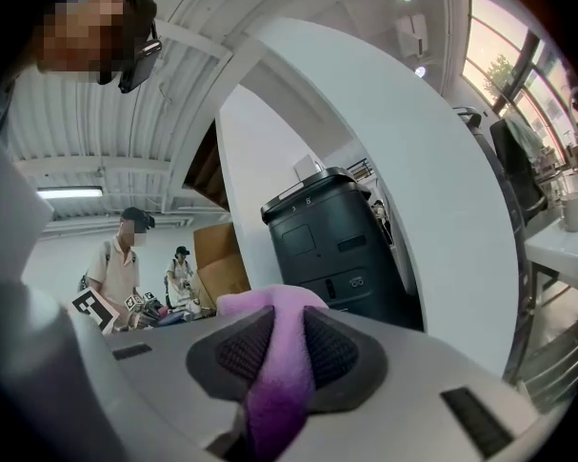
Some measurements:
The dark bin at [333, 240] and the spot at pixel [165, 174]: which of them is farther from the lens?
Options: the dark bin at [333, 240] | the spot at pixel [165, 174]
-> the spot at pixel [165, 174]
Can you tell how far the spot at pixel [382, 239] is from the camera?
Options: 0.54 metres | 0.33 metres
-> 0.54 metres
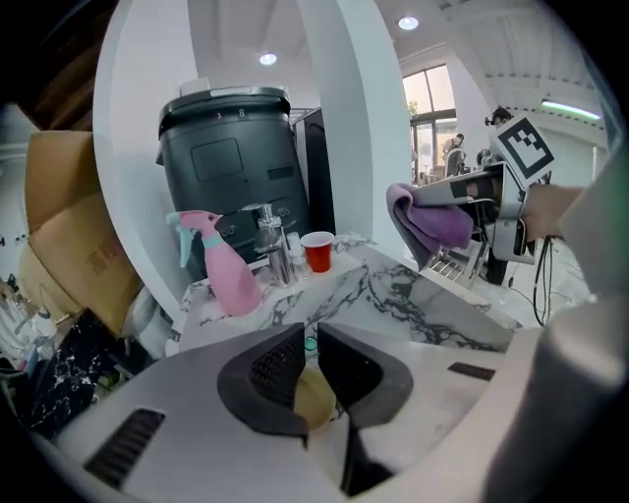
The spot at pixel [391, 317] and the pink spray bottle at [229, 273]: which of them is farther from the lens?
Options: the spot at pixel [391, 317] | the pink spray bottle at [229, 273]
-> the spot at pixel [391, 317]
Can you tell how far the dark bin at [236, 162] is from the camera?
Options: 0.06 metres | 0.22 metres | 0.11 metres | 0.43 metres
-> 0.43 metres
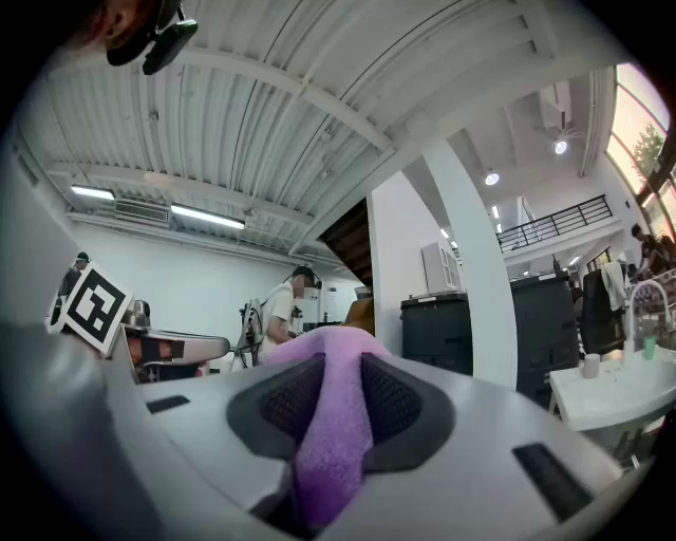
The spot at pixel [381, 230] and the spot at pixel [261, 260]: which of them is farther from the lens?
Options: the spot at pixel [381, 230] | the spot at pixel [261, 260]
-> the spot at pixel [261, 260]
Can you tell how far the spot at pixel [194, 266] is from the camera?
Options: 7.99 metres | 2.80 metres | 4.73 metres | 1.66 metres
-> 2.80 metres
